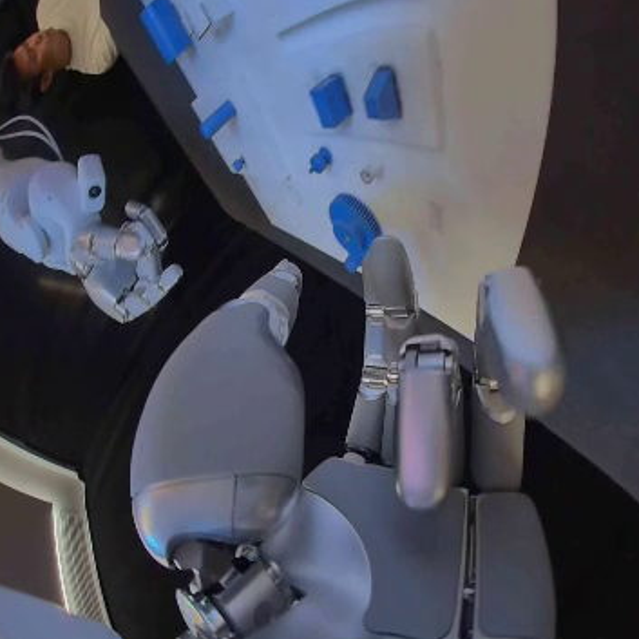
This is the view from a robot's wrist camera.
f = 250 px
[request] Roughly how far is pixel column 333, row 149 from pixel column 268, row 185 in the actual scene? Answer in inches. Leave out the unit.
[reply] 6.7
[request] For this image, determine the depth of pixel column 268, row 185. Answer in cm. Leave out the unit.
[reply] 32.2
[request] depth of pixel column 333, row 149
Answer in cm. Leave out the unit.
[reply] 17.9
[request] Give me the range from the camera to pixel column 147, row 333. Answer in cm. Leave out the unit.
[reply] 91.0
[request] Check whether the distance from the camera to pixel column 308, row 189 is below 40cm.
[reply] Yes
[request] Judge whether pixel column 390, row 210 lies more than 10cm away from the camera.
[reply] Yes
